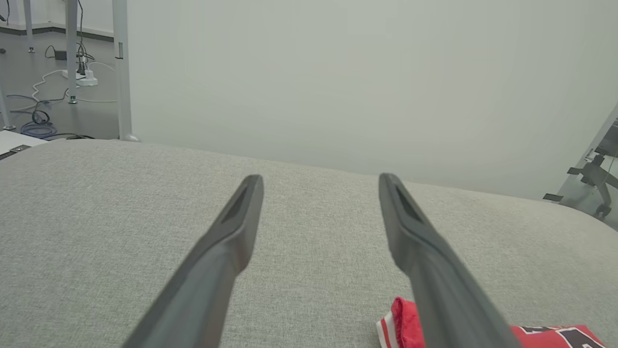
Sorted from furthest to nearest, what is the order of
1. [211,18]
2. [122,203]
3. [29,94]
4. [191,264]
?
[29,94] > [211,18] > [122,203] > [191,264]

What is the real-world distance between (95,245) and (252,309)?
0.509 feet

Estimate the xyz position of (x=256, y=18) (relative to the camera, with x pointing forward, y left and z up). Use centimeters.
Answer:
(58.2, 10.7, 31.7)

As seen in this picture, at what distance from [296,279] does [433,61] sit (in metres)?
0.580

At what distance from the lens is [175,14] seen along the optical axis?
57.3 centimetres

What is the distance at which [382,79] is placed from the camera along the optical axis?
655mm

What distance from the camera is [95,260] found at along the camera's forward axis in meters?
0.250

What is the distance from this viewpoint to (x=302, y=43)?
0.610m

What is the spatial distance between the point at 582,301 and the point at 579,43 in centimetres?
60.9

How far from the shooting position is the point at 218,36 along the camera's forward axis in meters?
0.596

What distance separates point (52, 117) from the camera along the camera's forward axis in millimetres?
1208

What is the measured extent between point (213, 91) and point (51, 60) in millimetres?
1931

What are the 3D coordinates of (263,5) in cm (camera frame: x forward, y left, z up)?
(57.0, 9.2, 33.8)

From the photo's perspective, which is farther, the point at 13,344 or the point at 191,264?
the point at 13,344

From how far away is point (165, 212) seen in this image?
12.49 inches

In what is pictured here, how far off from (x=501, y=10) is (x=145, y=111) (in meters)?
0.813

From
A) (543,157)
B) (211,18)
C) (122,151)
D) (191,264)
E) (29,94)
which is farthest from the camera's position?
(29,94)

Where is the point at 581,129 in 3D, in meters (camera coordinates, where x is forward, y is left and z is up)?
(0.738, -0.710, 0.116)

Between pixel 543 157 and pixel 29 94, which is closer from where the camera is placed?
pixel 543 157

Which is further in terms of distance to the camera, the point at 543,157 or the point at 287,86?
the point at 543,157

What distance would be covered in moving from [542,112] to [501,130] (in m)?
0.107

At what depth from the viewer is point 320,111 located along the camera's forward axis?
27.10 inches

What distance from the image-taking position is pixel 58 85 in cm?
151.7
